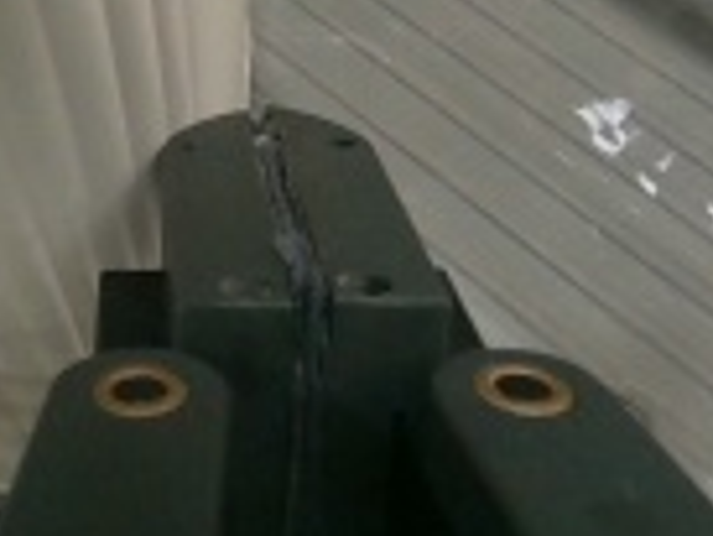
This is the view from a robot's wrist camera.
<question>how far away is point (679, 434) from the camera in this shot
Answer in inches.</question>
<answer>From the lens, point (679, 434) is about 6.8 inches away.</answer>
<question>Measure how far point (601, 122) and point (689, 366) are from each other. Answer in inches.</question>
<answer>The Euclidean distance from point (601, 122) to point (689, 366) measures 1.6 inches.</answer>
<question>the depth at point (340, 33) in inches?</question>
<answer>Looking through the camera, point (340, 33) is about 7.7 inches away.</answer>
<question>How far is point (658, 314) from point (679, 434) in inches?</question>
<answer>The actual distance between point (658, 314) and point (679, 434) is close to 0.7 inches.</answer>
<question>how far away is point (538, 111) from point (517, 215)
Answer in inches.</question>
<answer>Measured in 3D, the distance from point (517, 215) to point (538, 111) is 0.8 inches.</answer>
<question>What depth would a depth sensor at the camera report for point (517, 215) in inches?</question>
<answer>The picture puts point (517, 215) at a depth of 7.3 inches.</answer>
